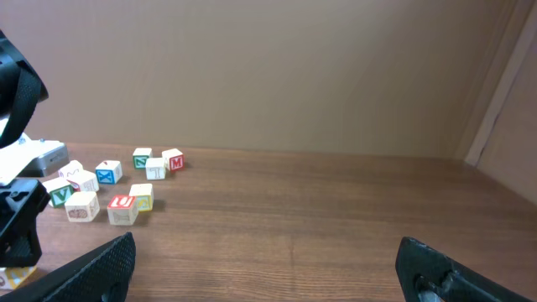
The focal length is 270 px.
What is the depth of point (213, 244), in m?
0.358
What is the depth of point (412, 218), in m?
0.447
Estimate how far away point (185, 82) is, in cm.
57.7
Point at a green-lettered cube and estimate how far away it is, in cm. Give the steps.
Location: (143, 153)
Endpoints: (142, 148), (142, 169)
Apparent span = 169 - 148 = 21 px
True span ≈ 4.1 cm
Distance from the camera = focal length * true span / apparent span = 270 * 4.1 / 21 = 52.7 cm
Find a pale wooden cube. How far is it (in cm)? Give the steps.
Location: (82, 208)
Endpoints: (82, 191), (82, 221)
Apparent span = 221 - 191 = 30 px
True span ≈ 4.2 cm
Distance from the camera = focal length * true span / apparent span = 270 * 4.2 / 30 = 37.8 cm
